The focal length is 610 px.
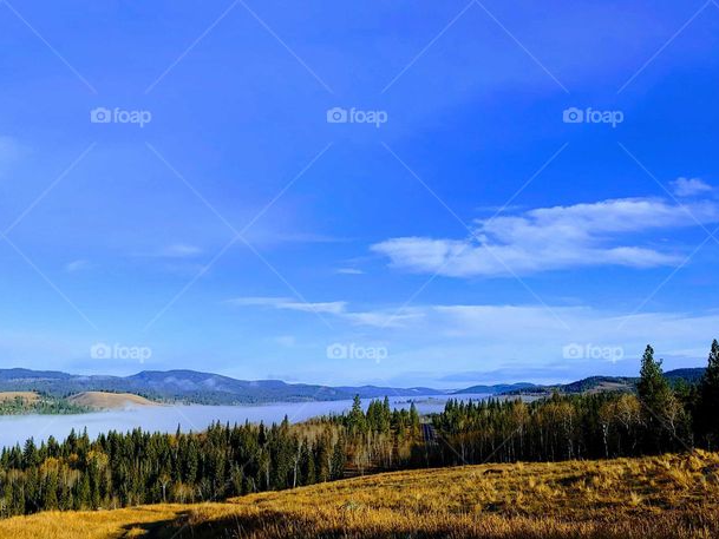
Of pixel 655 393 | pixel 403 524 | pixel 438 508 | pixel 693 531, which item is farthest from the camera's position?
pixel 655 393

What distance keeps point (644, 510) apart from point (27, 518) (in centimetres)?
2270

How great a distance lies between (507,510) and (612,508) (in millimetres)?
3126

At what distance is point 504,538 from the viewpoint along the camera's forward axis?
8564 mm

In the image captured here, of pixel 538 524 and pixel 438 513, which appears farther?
pixel 438 513

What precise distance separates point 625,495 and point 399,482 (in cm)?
2253

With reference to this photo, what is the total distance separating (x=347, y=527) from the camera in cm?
1013

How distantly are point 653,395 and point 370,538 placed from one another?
230 ft

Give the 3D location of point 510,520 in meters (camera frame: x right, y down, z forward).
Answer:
(2.43, 4.07, 9.93)

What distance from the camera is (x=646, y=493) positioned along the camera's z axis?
18829 millimetres

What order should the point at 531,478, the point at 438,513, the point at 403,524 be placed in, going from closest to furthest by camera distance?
the point at 403,524 → the point at 438,513 → the point at 531,478

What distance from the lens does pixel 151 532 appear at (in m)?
24.0

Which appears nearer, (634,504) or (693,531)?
(693,531)

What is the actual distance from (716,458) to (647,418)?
187 feet

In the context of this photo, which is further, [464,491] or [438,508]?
[464,491]

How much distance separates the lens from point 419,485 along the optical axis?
3399 centimetres

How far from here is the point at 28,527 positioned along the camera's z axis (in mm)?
18665

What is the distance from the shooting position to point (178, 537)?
1930 centimetres

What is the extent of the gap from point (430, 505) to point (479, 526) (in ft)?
31.6

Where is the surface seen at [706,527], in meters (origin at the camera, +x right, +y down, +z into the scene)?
(4.44, 3.32, 7.98)

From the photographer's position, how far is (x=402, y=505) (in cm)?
1653

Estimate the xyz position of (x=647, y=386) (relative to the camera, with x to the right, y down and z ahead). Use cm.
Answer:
(3289, 1338, 7092)

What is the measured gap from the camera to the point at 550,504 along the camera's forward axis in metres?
19.4
